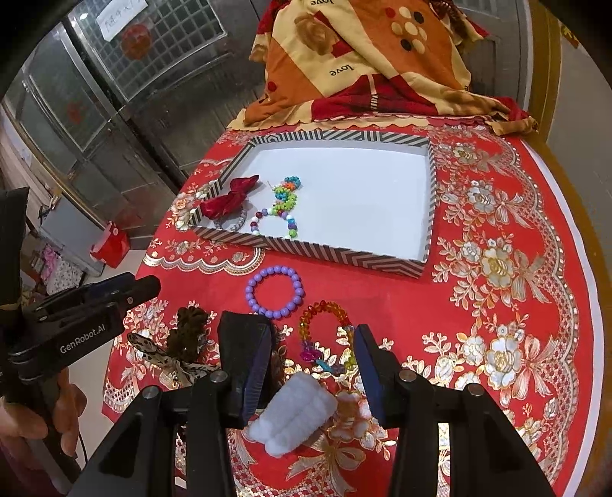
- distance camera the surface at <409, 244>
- 25 cm.
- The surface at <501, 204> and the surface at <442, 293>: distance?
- Just about 18 cm.
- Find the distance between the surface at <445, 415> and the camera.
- About 6 cm from the camera.
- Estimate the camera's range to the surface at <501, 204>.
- Estimated at 24 cm.
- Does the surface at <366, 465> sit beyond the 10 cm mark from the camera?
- Yes.
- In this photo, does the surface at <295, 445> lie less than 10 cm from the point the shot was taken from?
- No.
